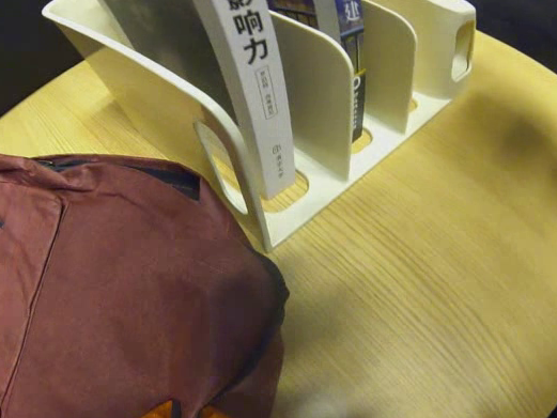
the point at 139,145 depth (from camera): 34 cm
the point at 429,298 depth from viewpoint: 22 cm
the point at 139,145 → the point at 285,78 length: 19 cm
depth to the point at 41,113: 42 cm
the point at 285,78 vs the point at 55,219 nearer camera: the point at 55,219
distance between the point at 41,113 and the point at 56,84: 9 cm
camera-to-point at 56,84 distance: 47 cm
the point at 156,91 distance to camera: 18 cm
